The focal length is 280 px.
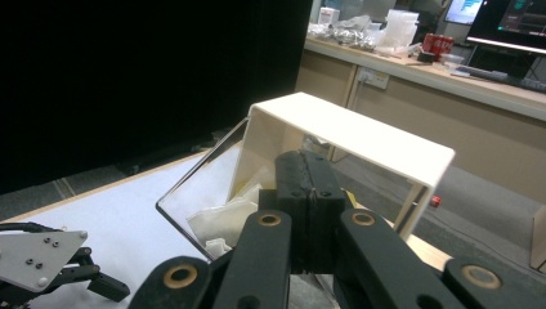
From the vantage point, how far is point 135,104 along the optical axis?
98.2cm

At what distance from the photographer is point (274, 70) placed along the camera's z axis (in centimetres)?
128.7

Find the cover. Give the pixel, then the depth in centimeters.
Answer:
[350, 135], 18.9 centimeters

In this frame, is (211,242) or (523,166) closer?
(211,242)

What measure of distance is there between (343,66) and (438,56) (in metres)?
0.51

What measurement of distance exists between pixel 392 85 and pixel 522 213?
115.9 cm

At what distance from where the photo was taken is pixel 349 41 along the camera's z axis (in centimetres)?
154.6

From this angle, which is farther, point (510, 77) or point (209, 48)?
point (510, 77)

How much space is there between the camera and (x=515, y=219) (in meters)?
1.61

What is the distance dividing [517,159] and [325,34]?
111.3cm

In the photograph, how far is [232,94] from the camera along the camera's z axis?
1230 millimetres

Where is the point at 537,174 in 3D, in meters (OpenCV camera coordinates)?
(1.139, 0.087, 1.195)

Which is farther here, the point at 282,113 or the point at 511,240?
the point at 511,240

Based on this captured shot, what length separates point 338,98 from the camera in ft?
5.49

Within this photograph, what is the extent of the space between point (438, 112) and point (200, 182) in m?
1.45

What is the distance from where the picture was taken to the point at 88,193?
0.46 m

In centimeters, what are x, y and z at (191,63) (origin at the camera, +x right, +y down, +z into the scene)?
(-30.1, -33.6, 103.6)

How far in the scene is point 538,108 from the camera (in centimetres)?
109.2
